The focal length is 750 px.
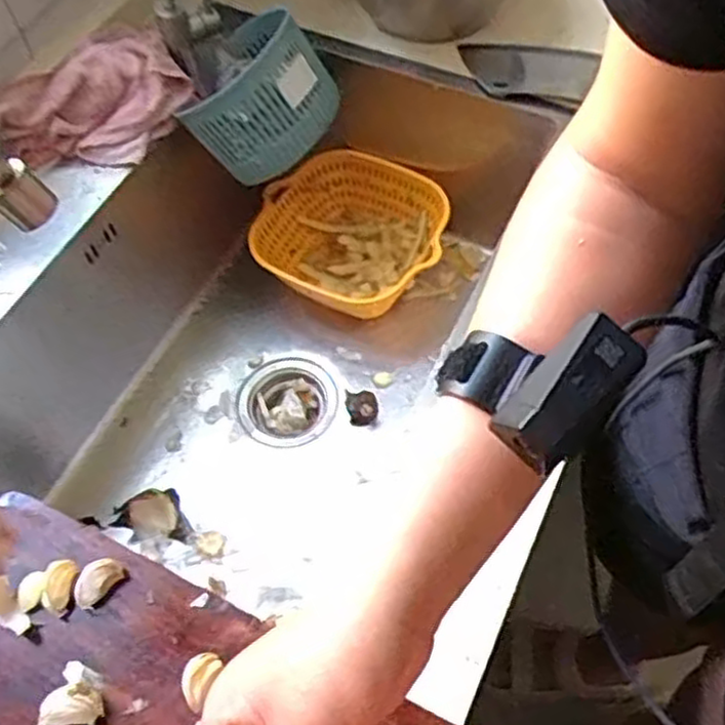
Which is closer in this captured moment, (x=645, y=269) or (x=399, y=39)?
(x=645, y=269)

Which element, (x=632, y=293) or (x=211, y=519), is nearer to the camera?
(x=632, y=293)

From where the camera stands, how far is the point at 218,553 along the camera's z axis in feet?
2.424

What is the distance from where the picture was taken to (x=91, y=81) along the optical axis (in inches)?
27.40

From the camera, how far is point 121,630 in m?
0.480

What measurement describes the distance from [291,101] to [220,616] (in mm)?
489

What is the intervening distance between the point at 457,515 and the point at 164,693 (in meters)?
0.250

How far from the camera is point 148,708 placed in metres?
0.457

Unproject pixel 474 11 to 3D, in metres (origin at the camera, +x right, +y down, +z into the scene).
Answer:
(0.119, -0.373, 0.804)

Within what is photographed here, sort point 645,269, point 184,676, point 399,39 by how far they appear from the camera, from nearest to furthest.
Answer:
point 645,269
point 184,676
point 399,39

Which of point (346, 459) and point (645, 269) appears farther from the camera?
point (346, 459)

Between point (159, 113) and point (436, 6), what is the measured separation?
1.011ft

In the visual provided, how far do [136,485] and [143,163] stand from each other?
12.52 inches

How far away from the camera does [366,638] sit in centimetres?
30.9

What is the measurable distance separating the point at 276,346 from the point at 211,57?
312mm

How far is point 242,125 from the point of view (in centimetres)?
73.0

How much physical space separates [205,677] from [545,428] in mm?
281

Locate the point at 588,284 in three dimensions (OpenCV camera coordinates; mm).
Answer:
(107, -37, 353)

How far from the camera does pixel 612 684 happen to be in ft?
3.721

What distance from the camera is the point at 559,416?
0.981 ft

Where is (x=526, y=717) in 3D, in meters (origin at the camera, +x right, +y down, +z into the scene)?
(0.248, 0.537, 1.119)

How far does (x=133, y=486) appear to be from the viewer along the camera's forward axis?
0.772 meters

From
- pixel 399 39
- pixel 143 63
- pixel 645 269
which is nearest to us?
pixel 645 269
